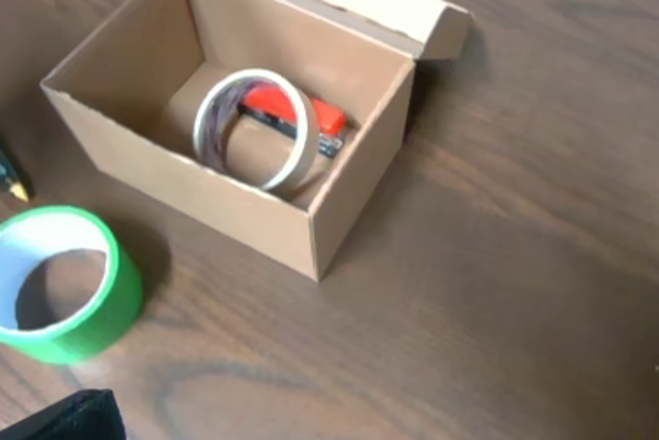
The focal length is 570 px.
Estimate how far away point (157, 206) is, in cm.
41.8
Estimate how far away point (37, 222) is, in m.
0.359
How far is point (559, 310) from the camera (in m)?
0.403
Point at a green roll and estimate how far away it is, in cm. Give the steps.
Location: (79, 331)
Edge pixels: (2, 222), (95, 354)
Span in pixels = √((95 - 2)² + (354 - 222)²) = 161 px
Real span ≈ 10.0 cm
Depth = focal length × real span / span in pixels = 570 × 10.0 / 161 = 35.4 cm
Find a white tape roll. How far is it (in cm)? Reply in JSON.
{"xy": [206, 124], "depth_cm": 41.7}
